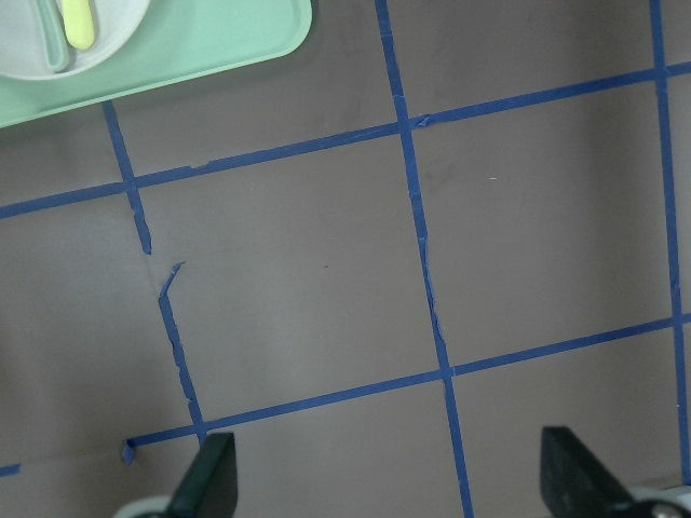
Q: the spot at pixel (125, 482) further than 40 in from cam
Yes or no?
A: No
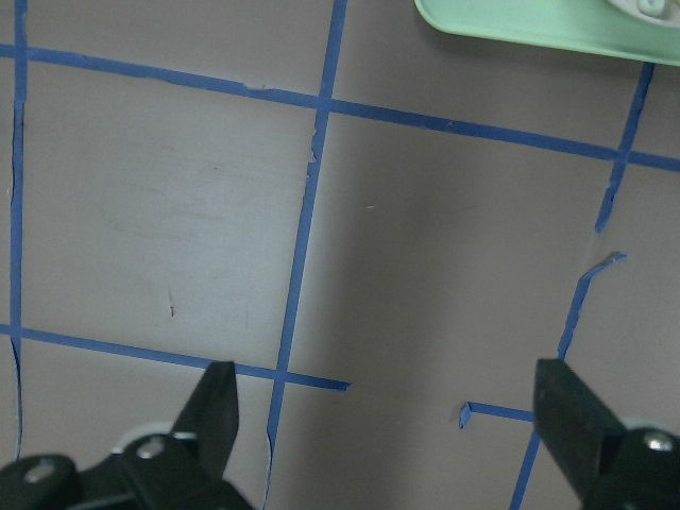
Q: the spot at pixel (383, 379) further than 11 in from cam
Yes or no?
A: Yes
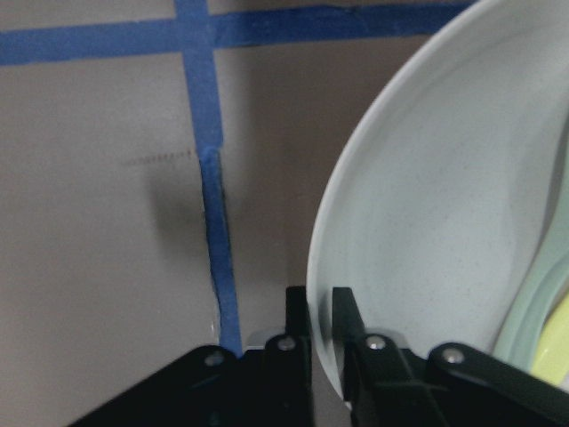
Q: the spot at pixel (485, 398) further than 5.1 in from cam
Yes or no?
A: No
